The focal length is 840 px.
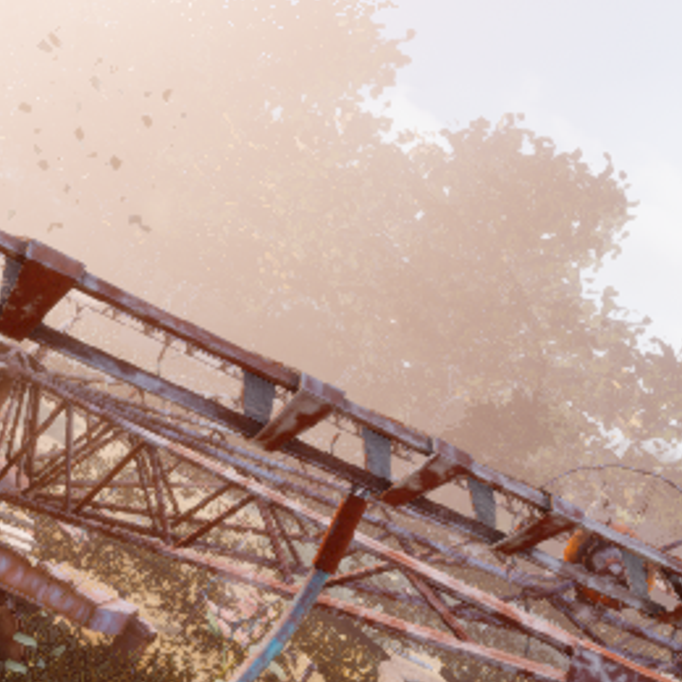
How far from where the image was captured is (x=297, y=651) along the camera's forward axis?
14669mm

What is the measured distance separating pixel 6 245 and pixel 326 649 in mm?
15798

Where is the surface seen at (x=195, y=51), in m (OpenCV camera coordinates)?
(-11.83, -22.79, 65.90)

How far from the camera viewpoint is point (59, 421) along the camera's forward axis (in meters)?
22.4

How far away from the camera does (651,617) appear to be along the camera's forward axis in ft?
6.71

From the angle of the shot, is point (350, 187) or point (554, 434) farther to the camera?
point (350, 187)

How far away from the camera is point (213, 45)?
217ft

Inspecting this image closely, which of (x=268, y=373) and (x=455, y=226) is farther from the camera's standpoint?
(x=455, y=226)

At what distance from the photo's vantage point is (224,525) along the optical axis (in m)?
6.24

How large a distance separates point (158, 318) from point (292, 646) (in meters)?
14.7

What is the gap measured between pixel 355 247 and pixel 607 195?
980 inches

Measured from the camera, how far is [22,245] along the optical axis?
3.89 ft

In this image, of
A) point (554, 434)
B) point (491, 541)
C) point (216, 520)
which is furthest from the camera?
point (554, 434)

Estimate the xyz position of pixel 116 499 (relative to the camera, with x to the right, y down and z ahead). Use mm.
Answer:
(-4904, 3450, 17506)

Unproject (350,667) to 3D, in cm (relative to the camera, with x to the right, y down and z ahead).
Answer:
(7, 564, 1452)

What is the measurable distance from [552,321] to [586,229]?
8020mm

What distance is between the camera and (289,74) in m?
66.8

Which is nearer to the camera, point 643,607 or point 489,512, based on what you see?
point 489,512

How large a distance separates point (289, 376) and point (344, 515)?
38 cm

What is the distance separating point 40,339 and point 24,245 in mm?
188

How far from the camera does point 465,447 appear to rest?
4633cm

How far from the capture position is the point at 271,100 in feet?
227

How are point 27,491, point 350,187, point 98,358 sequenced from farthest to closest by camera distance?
point 350,187 > point 27,491 > point 98,358
